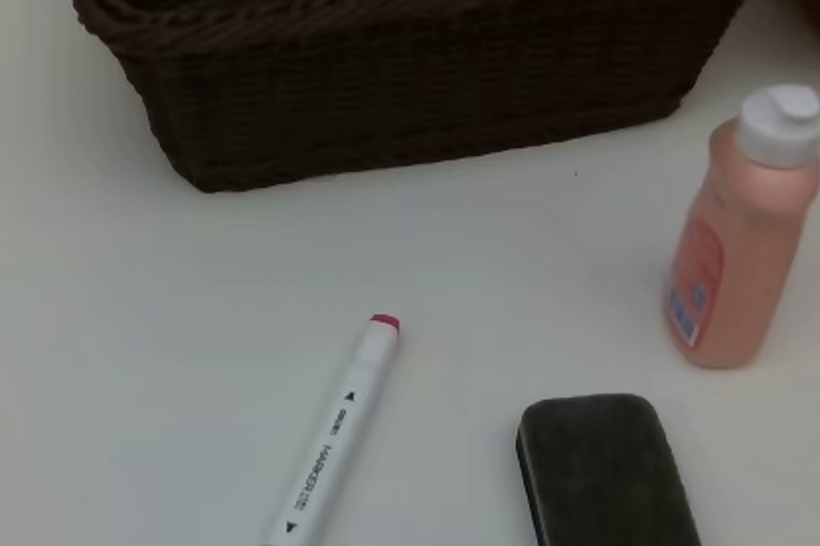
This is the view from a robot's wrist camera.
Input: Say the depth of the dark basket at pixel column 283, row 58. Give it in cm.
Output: Estimated at 48.4 cm.
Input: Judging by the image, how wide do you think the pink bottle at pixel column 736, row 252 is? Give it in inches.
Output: roughly 1.5 in
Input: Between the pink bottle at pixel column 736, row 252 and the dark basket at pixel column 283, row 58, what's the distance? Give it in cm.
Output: Roughly 19.1 cm in a straight line.
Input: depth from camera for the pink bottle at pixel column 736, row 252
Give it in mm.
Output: Maybe 436 mm.
